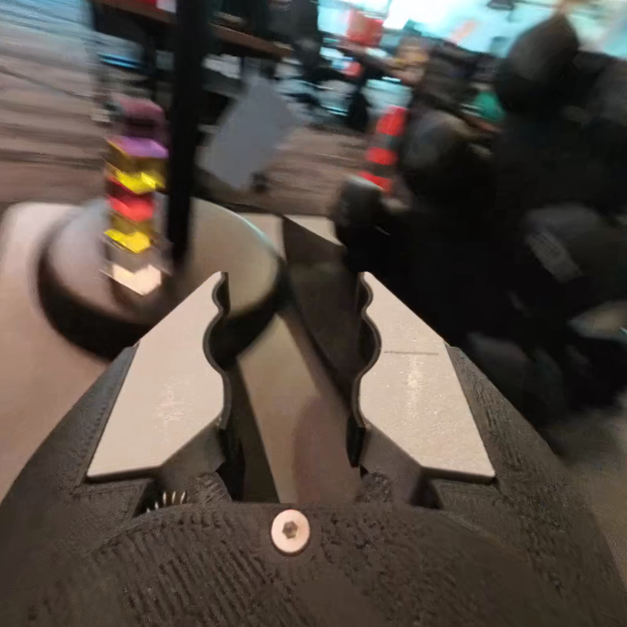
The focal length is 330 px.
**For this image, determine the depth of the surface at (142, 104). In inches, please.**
7.7 inches.

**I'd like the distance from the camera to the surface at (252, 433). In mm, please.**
261 millimeters.

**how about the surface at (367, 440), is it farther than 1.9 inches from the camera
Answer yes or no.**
Yes.

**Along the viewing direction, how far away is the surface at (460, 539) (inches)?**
2.0 inches.

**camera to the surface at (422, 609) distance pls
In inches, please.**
1.8 inches.

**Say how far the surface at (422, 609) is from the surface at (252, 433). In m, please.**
0.232 meters.

